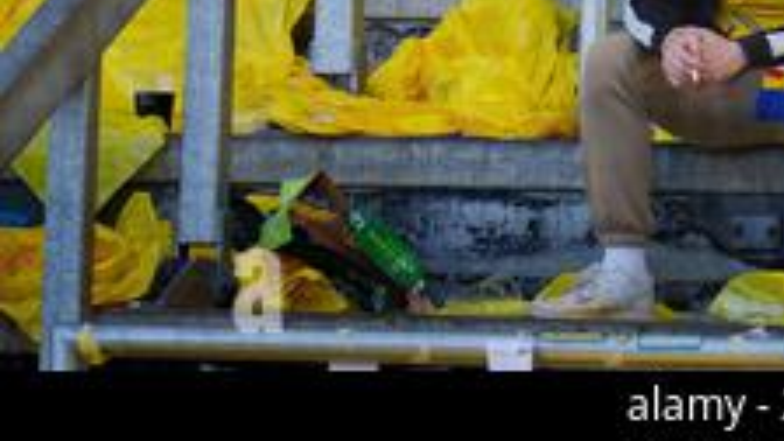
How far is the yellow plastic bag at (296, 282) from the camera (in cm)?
1496.9
